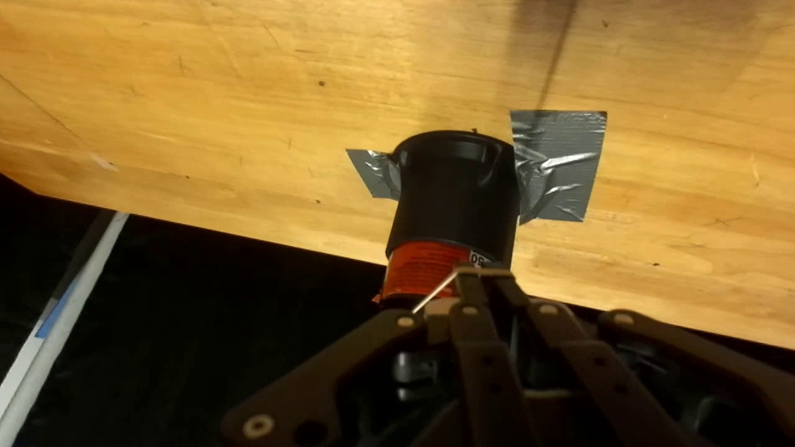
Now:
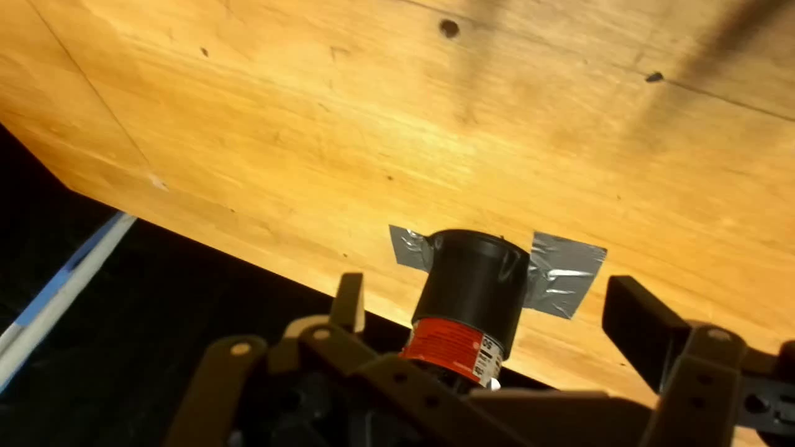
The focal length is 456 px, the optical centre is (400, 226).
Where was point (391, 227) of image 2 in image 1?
[349, 152]
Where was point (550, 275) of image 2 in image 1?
[544, 168]
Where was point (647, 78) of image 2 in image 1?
out of view
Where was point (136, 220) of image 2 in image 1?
[128, 215]
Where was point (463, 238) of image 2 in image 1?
[429, 144]
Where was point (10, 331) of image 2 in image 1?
[29, 346]
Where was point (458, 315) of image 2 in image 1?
[435, 233]
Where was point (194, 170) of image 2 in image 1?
[127, 136]
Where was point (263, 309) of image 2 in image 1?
[270, 282]
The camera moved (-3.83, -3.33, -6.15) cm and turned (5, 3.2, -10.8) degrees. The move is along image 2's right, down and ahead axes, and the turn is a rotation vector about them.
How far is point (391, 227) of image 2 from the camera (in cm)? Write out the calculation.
In image 1: (349, 152)
Lens distortion: small
Corrected for the turn = (349, 152) rotated by (-5, -3.2, 10.8) degrees = (335, 181)
Disparity in x = 335 - 391 = -56 px
Pixels from centre = 335 - 400 = -65 px
Depth = (focal length * move right - pixels from centre * move ahead) / disparity = (456 * (-3.83) - (-65) * (-6.15)) / (-56) = (-1746.48 - 399.75) / (-56) = -2146.23 / (-56) = 38.3 cm
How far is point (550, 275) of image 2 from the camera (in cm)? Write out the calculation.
In image 1: (544, 168)
Lens distortion: small
Corrected for the turn = (544, 168) rotated by (-5, -3.2, 10.8) degrees = (520, 233)
Disparity in y = 233 - 275 = -42 px
Pixels from centre = 233 - 226 = 7 px
Depth = (focal length * move down - pixels from centre * move ahead) / disparity = (456 * (-3.33) - 7 * (-6.15)) / (-42) = (-1518.48 - (-43.05)) / (-42) = -1475.43 / (-42) = 35.1 cm
